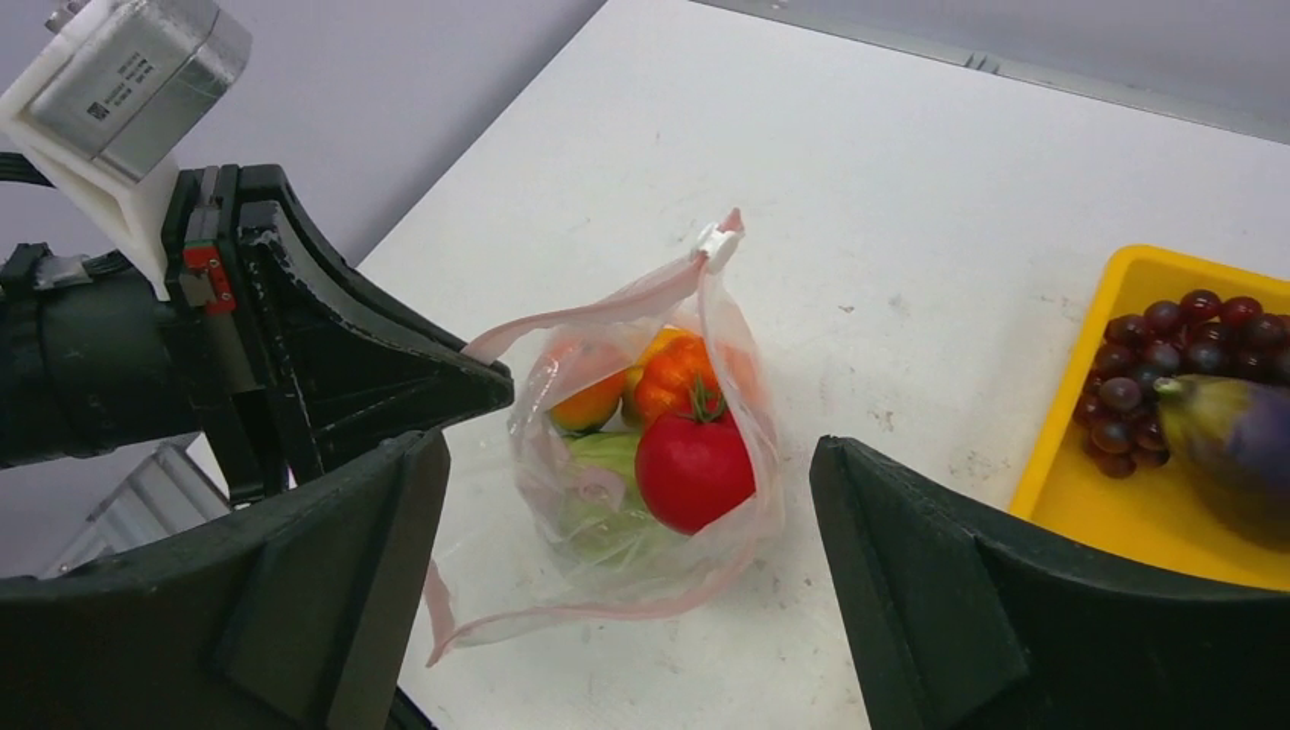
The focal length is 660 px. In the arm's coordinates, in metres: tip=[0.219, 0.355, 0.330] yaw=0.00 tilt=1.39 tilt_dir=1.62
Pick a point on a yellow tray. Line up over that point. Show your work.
Yellow tray: pixel (1140, 516)
Where the gripper would land: (761, 632)
Gap right in the image ~ 0.236 m
Gap up in the image ~ 0.056 m
Image right, in the arm's axes = (cos(yaw), sin(yaw)) = (cos(0.00), sin(0.00)) = (1.000, 0.000)
Image up, in the arm's axes = (-sin(yaw), cos(yaw)) = (0.000, 1.000)
Move = gap right * image right + gap up * image up = 0.236 * (1.000, 0.000) + 0.056 * (0.000, 1.000) = (0.236, 0.056) m
Target = tip + move = (0.219, 0.355) + (0.236, 0.056) = (0.455, 0.411) m
Length of the move = sqrt(0.236**2 + 0.056**2) = 0.243 m
Already lined up (within 0.02 m)? 0.243 >= 0.02, so no
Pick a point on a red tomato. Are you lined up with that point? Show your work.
Red tomato: pixel (695, 482)
Where the gripper would land: (761, 632)
Gap right in the image ~ -0.016 m
Gap up in the image ~ 0.056 m
Image right, in the arm's axes = (cos(yaw), sin(yaw)) = (cos(0.00), sin(0.00)) = (1.000, 0.000)
Image up, in the arm's axes = (-sin(yaw), cos(yaw)) = (0.000, 1.000)
Move = gap right * image right + gap up * image up = -0.016 * (1.000, 0.000) + 0.056 * (0.000, 1.000) = (-0.016, 0.056) m
Target = tip + move = (0.219, 0.355) + (-0.016, 0.056) = (0.203, 0.411) m
Length of the move = sqrt((-0.016)**2 + 0.056**2) = 0.058 m
Lined up (within 0.02 m)? 0.058 >= 0.02, so no
